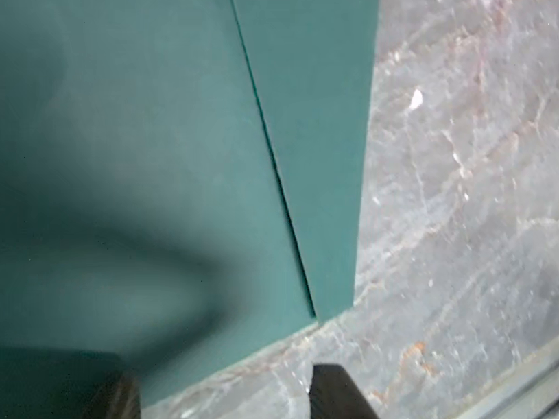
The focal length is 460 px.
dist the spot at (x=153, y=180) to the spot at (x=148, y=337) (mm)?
Around 32 mm, point to point.
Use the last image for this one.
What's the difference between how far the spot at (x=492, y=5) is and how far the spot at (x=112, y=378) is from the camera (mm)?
Roughly 57 mm farther from the camera.
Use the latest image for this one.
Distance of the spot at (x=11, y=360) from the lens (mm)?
It's roughly 82 mm from the lens.
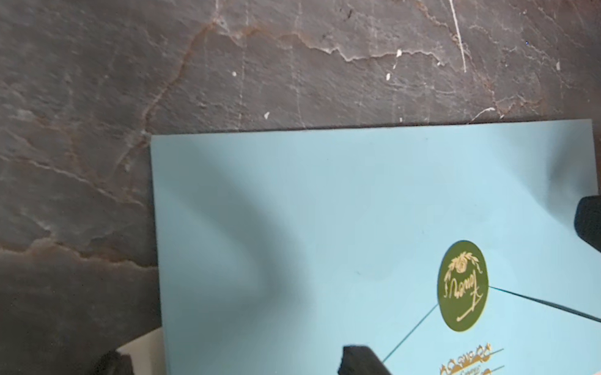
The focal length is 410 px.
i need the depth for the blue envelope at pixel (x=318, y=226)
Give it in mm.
It's about 128 mm away.
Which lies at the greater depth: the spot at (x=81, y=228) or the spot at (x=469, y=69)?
My answer is the spot at (x=469, y=69).
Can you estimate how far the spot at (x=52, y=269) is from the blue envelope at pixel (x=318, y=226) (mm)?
~73 mm
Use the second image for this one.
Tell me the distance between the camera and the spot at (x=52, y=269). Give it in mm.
About 85 mm from the camera.
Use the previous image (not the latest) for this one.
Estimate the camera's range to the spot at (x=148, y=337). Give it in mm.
It's roughly 101 mm from the lens.
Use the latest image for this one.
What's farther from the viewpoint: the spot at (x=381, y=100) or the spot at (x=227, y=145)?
The spot at (x=381, y=100), I'd say.
